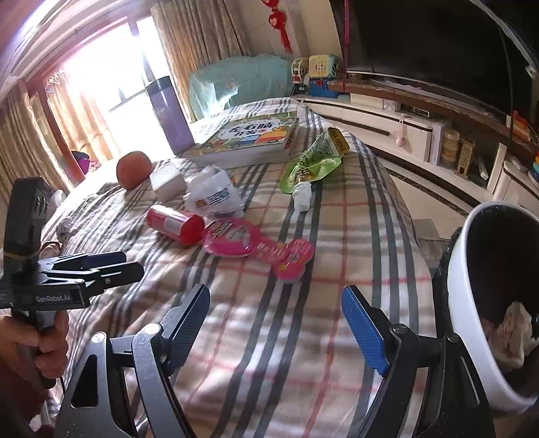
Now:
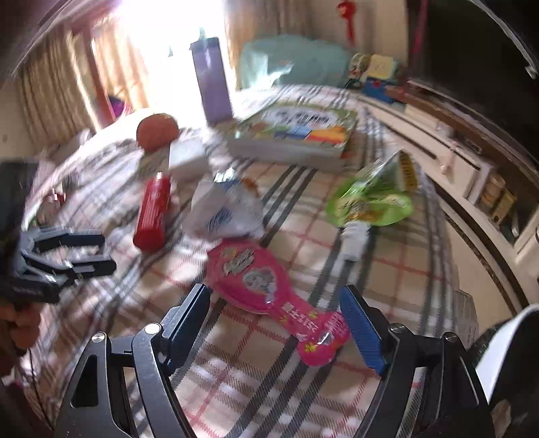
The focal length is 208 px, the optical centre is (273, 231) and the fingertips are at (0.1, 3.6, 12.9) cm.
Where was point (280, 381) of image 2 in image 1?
[272, 305]
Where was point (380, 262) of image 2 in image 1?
[327, 205]
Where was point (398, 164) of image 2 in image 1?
[329, 138]
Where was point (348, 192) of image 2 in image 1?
[294, 169]
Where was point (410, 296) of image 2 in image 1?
[358, 221]
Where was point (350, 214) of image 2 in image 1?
[296, 181]
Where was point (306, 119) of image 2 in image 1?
[254, 128]
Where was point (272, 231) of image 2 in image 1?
[243, 210]
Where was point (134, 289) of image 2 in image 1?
[145, 279]
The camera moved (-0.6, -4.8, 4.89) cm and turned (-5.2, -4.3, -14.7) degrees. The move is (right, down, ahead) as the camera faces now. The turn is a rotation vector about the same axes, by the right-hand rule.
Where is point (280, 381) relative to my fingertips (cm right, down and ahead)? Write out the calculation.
In image 1: (272, 305)
Lens distortion: too large to triangulate
Depth ≈ 9.7 cm
Right of the camera ≈ 0.4 cm
Down from the camera ≈ 8.7 cm
From the fingertips = (right, down, depth) - fingertips = (0.4, 8.7, 9.7) - (0.1, 3.6, 12.9) = (0.3, 5.1, -3.2) cm
Between the fingers? no
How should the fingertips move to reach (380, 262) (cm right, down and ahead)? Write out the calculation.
In image 1: (327, 205)
Lens distortion: significant, but it mostly cancels in the depth
Without the rotation = (327, 205) rotated by (5.2, 4.3, 14.7) degrees = (352, 202)
Disparity in y = 202 - 262 = -60 px
Pixels from centre = 202 - 231 = -29 px
Depth = (focal length · move down - pixels from centre · move ahead) / disparity = (208 · (-4.8) - (-29) · 4.89) / (-60) = (-998.4 - (-141.81)) / (-60) = -856.59 / (-60) = 14.3 cm
Right of the camera ≈ 8.2 cm
Down from the camera ≈ 2.4 cm
From the fingertips = (right, down, depth) - fingertips = (8.2, 2.4, 14.3) - (0.1, 3.6, 12.9) = (8.1, -1.2, 1.4) cm
Between the fingers? no
